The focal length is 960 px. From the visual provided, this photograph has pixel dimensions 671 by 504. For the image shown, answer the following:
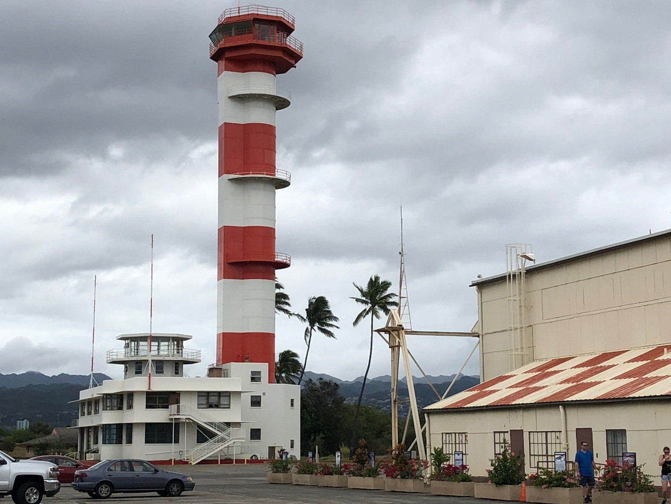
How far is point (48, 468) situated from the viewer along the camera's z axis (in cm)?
2692

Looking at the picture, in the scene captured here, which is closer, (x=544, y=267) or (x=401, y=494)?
(x=401, y=494)

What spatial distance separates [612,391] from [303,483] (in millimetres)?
15225

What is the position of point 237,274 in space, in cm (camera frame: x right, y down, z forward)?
(-734, 166, 7219)

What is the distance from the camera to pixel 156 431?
69.2m

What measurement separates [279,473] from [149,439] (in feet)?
88.5

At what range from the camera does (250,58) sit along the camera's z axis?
7519cm

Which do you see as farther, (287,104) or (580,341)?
(287,104)

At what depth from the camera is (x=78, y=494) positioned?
3647cm

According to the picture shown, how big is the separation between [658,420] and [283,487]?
16.2 m

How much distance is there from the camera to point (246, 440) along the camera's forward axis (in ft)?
235

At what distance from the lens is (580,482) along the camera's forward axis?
90.7 feet

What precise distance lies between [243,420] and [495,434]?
37.0 meters

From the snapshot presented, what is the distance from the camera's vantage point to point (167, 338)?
78620mm

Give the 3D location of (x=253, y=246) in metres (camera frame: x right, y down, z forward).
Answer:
(-6.10, -0.44, 71.87)

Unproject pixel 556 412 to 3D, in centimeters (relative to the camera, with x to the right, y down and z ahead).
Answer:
(802, 582, 3488)

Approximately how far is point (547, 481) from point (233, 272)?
46.2 m

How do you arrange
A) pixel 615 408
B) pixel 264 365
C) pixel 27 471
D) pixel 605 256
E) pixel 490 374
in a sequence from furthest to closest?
pixel 264 365 > pixel 490 374 > pixel 605 256 > pixel 615 408 > pixel 27 471

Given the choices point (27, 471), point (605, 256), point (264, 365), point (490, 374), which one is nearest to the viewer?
point (27, 471)

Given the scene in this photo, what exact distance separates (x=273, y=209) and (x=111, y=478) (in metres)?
41.9

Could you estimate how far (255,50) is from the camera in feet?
244

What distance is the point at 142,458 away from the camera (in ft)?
219

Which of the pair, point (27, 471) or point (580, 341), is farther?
point (580, 341)
